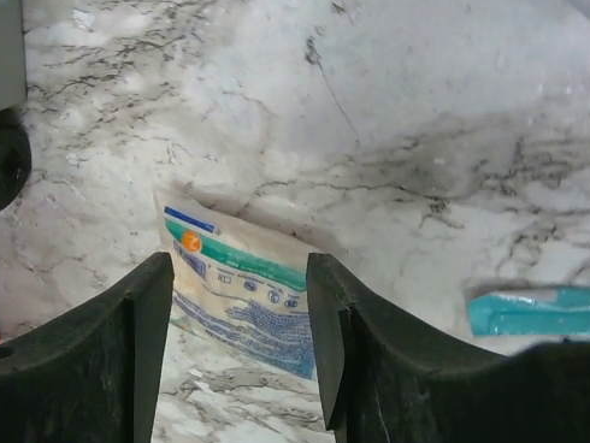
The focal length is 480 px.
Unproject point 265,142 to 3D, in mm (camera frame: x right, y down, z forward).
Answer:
(-12, -31, 186)

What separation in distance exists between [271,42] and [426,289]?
4.44 inches

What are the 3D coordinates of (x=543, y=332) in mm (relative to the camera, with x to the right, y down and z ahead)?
(91, 41, 182)

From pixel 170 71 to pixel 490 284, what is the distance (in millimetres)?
149

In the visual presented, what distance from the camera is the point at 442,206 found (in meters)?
0.176

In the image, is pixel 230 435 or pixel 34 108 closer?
pixel 34 108

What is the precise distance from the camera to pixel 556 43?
0.141m

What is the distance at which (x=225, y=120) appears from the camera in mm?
187

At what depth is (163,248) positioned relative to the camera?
0.229m

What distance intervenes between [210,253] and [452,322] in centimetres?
10.3

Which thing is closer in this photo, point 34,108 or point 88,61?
point 88,61

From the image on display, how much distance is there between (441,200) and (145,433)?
0.123 metres

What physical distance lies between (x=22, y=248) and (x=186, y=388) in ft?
0.417

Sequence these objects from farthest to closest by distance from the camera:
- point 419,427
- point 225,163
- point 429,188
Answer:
point 225,163, point 429,188, point 419,427

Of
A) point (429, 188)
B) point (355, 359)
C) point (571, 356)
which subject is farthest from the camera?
point (429, 188)

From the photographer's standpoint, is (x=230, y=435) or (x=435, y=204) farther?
(x=230, y=435)

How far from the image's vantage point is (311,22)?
0.159 m

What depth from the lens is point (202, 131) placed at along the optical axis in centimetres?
19.2

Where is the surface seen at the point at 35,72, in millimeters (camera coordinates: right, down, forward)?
(-119, -68, 205)

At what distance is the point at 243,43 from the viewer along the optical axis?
170mm

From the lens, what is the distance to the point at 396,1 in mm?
148

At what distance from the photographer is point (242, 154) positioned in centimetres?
19.2

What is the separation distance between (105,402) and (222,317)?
14.0 cm
